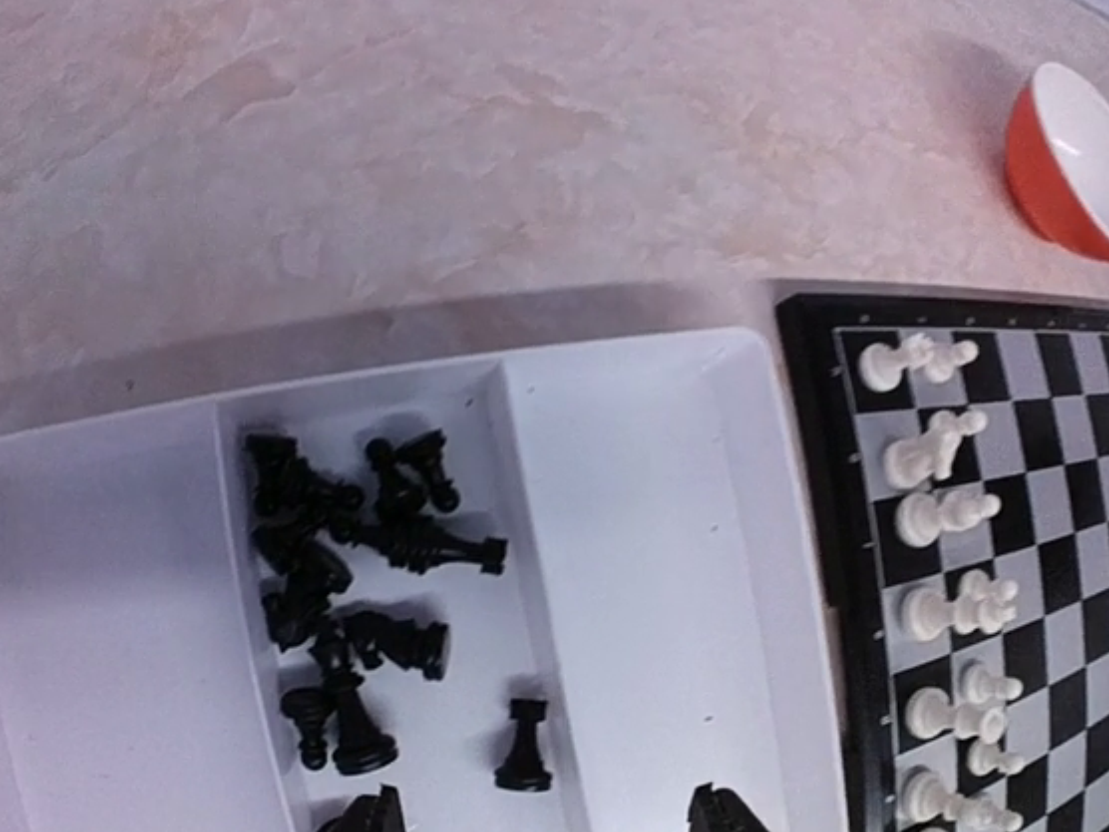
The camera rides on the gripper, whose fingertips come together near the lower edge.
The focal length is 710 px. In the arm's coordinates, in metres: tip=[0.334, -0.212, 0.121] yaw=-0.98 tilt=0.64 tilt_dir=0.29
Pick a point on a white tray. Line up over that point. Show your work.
White tray: at (655, 595)
Where the gripper would land: (460, 702)
Gap right in the image ≈ 0.063 m
Gap up in the image ≈ 0.031 m
Image right, in the arm's axes = (cos(yaw), sin(yaw)) = (cos(-0.98), sin(-0.98)) = (0.557, -0.830)
Image up, in the arm's axes = (-sin(yaw), cos(yaw)) = (0.830, 0.557)
Move = gap right × image right + gap up × image up = 0.063 × (0.557, -0.830) + 0.031 × (0.830, 0.557) = (0.061, -0.035) m
Goal = tip + move = (0.334, -0.212) + (0.061, -0.035) = (0.395, -0.247) m
Length of the move = √(0.061² + (-0.035)²) = 0.070 m
Lined up to begin with (within 0.02 m)? 0.070 ≥ 0.02, so no
